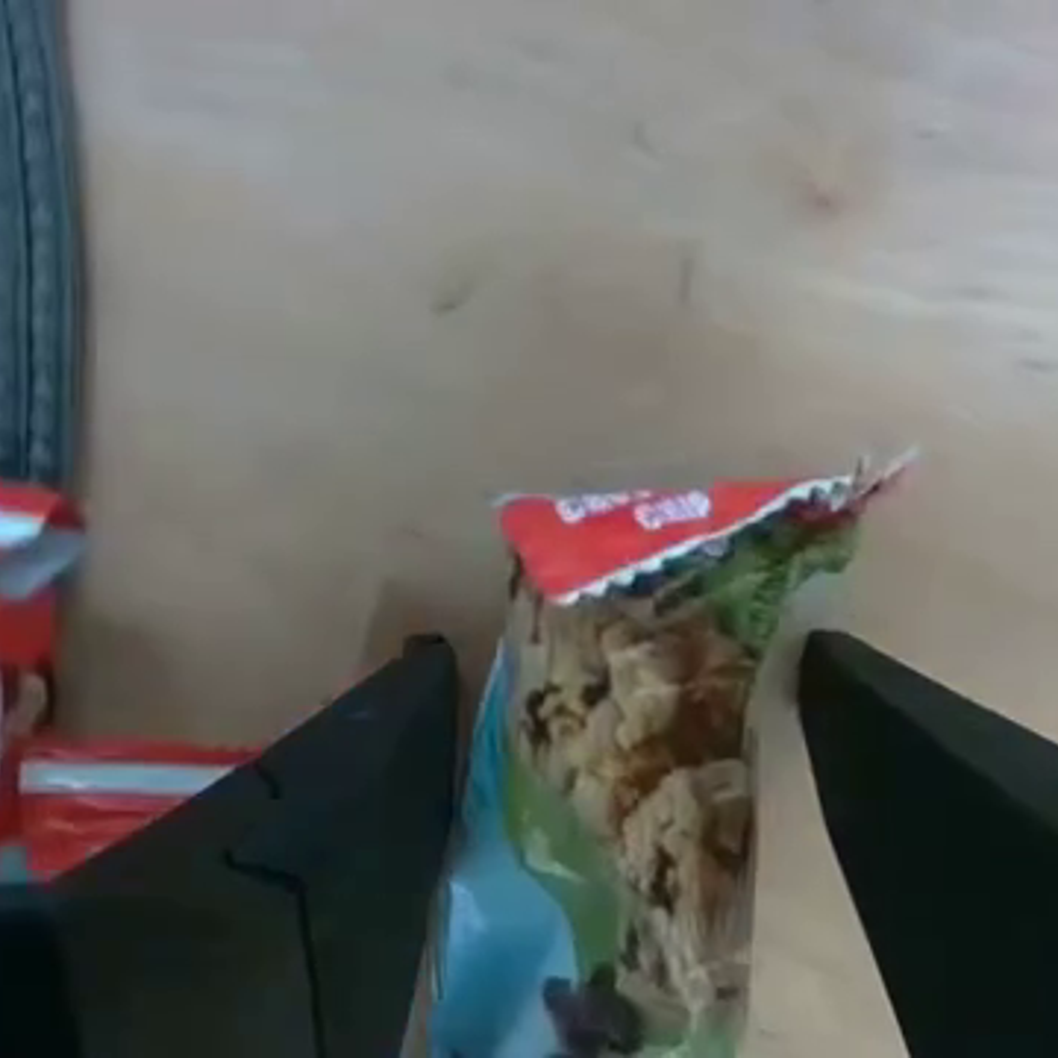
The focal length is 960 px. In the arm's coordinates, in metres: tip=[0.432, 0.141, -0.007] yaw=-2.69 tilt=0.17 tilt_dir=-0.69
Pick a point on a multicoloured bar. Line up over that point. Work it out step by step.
Multicoloured bar: at (639, 733)
Spot straight below the gripper: (654, 684)
Offset right in the image ≈ -0.001 m
Offset up in the image ≈ 0.004 m
Image right, in the arm's axes = (cos(yaw), sin(yaw)) = (cos(-2.69), sin(-2.69)) = (-0.900, -0.436)
Image up, in the arm's axes = (-sin(yaw), cos(yaw)) = (0.436, -0.900)
Move = offset right × image right + offset up × image up = -0.001 × (-0.900, -0.436) + 0.004 × (0.436, -0.900) = (0.003, -0.003) m
Target = tip + move = (0.432, 0.141) + (0.003, -0.003) = (0.435, 0.138) m
Length of the move = √(0.003² + (-0.003)²) = 0.004 m
Lined up before moving (within 0.02 m)? 0.004 < 0.02, so yes
